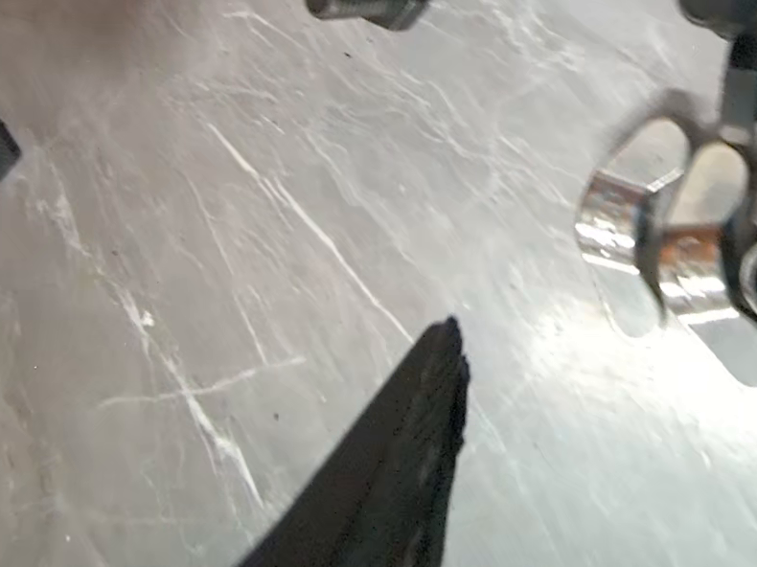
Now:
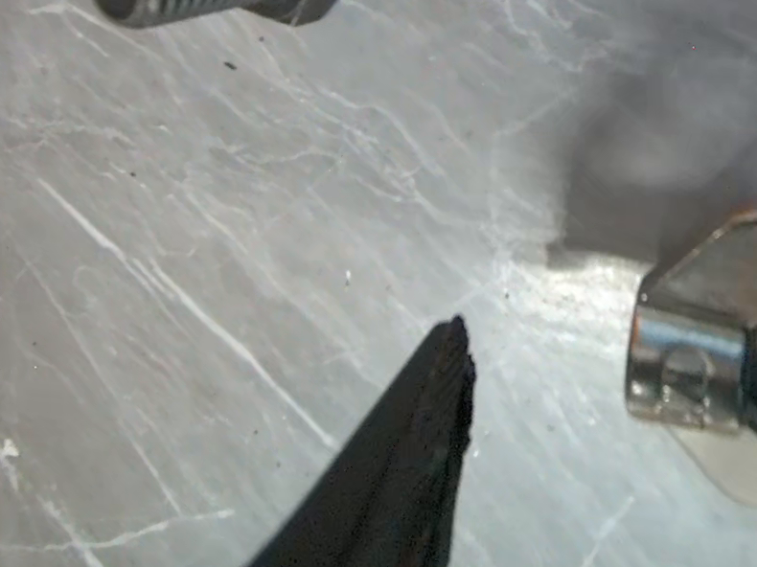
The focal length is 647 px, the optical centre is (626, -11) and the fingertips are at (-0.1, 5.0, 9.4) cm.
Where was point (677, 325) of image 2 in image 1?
[605, 198]
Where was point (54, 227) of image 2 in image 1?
[213, 156]
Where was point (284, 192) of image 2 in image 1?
[369, 135]
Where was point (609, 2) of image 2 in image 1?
[564, 30]
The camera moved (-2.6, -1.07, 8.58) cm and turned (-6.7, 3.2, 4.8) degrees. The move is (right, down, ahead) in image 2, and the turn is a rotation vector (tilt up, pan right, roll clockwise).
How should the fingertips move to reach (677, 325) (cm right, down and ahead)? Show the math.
Match in image 1: (605, 198)
Lens distortion: small
Without the rotation = (605, 198) rotated by (6.7, -3.2, -4.8) degrees = (584, 120)
Disparity in y = 120 - 325 = -205 px
Pixels from centre = 120 - (-11) = 131 px
Depth = (focal length * move down - pixels from centre * move ahead) / disparity = (647 * (-1.07) - 131 * 8.58) / (-205) = (-692.29 - 1123.98) / (-205) = -1816.27 / (-205) = 8.9 cm
Right of the camera ~ 0.7 cm
Down from the camera ~ 4.3 cm
Offset = (right, down, depth) - fingertips = (0.7, 4.3, 8.9) - (-0.1, 5.0, 9.4) = (0.8, -0.7, -0.5) cm
Between the fingers? yes
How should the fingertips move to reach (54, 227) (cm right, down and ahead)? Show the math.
Match in image 1: (213, 156)
Lens distortion: small
Without the rotation = (213, 156) rotated by (6.7, -3.2, -4.8) degrees = (185, 118)
Disparity in x = 185 - 54 = 131 px
Pixels from centre = 185 - 626 = -441 px
Depth = (focal length * move right - pixels from centre * move ahead) / disparity = (647 * (-2.6) - (-441) * 8.58) / 131 = (-1682.2 - (-3783.78)) / 131 = 2101.58 / 131 = 16.0 cm
Right of the camera ~ -14.2 cm
Down from the camera ~ 5.6 cm
Offset = (right, down, depth) - fingertips = (-14.2, 5.6, 16.0) - (-0.1, 5.0, 9.4) = (-14.1, 0.6, 6.6) cm
Between the fingers? no
